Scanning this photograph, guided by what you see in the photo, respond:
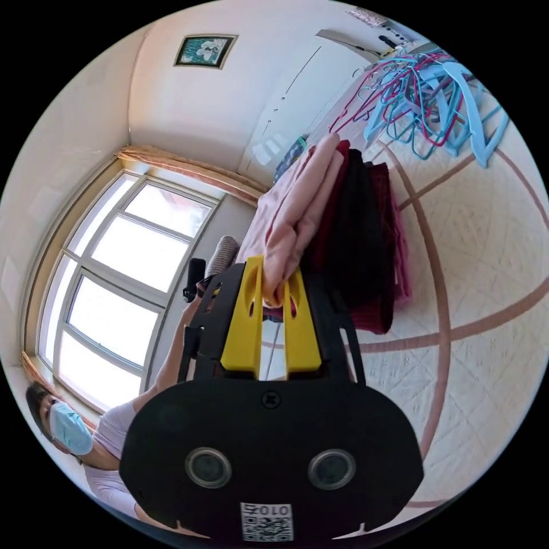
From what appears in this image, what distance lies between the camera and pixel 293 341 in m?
0.069

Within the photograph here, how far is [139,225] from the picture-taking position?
4.273 feet

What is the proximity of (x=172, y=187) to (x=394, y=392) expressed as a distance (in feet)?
7.799

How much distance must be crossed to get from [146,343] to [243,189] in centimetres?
178.7

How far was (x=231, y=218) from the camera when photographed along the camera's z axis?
157.8 centimetres

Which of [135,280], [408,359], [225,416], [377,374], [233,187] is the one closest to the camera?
[225,416]

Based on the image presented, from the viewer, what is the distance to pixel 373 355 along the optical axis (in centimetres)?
21.9

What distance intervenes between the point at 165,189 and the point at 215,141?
83.4cm

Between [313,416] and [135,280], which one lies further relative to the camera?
[135,280]

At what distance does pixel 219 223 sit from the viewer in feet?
4.982

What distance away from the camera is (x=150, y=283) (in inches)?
49.36

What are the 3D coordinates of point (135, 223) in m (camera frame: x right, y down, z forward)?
(-1.522, -0.627, 1.279)

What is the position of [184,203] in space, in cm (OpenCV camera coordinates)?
(-110.6, -94.5, 163.8)

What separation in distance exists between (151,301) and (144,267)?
35.6 centimetres

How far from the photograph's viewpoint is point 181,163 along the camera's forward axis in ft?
4.149

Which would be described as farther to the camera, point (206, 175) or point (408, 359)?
point (206, 175)

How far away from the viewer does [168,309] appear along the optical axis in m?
1.249

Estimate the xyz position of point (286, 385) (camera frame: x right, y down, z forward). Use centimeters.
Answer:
(0.4, 3.6, 4.9)

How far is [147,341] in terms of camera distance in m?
1.144

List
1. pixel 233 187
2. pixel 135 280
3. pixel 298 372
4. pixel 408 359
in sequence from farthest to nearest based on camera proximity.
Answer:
pixel 233 187 → pixel 135 280 → pixel 408 359 → pixel 298 372

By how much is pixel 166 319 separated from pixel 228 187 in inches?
56.34

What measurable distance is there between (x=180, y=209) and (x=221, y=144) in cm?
88.0

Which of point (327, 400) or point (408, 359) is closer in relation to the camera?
point (327, 400)
